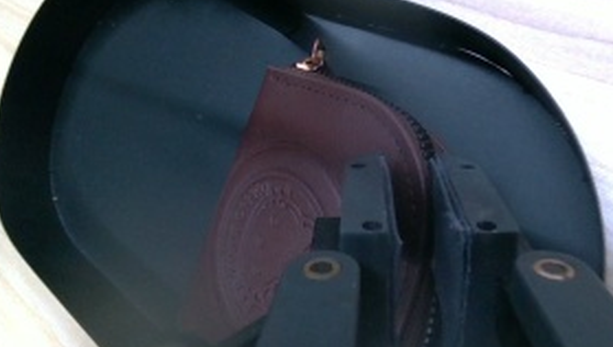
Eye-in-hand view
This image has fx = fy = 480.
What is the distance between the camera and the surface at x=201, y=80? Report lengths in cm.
The surface at x=201, y=80 sits about 22 centimetres away.
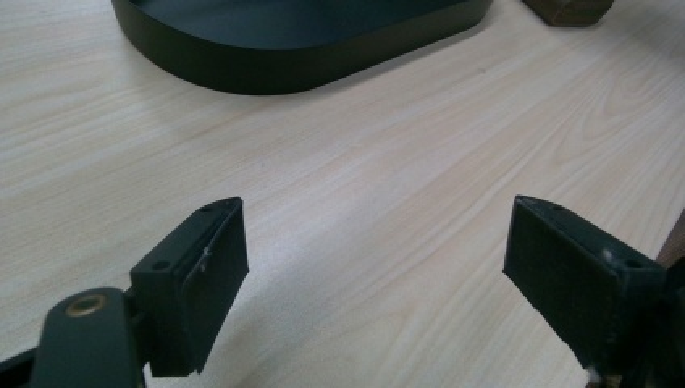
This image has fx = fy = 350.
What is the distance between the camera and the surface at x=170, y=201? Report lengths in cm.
The surface at x=170, y=201 sits about 15 centimetres away.
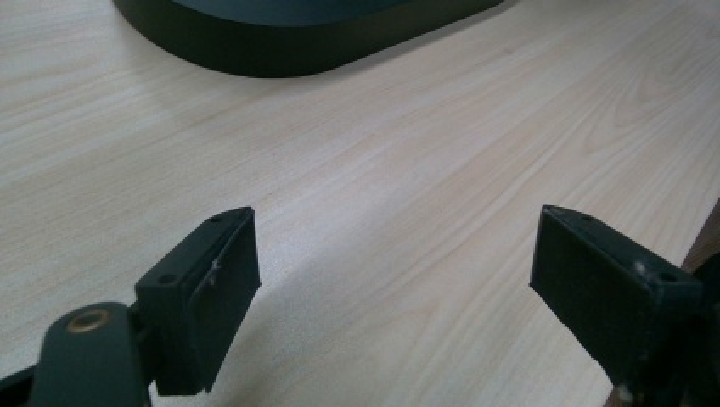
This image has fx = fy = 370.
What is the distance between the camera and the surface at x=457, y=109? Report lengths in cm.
The surface at x=457, y=109 sits about 20 centimetres away.
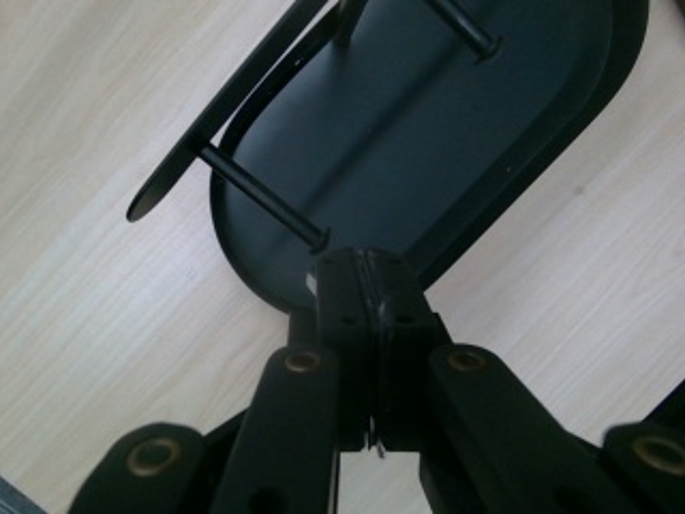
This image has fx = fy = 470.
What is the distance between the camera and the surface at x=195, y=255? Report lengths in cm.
The surface at x=195, y=255 sits about 29 centimetres away.
